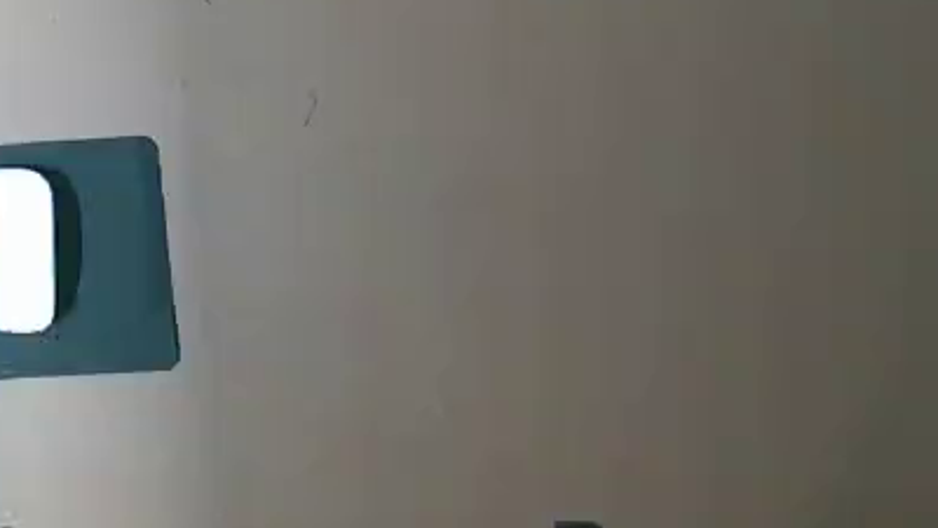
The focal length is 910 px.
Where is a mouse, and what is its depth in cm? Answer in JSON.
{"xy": [8, 210], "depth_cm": 60.4}
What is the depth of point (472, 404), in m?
0.632
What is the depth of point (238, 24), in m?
0.596
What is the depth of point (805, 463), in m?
0.630
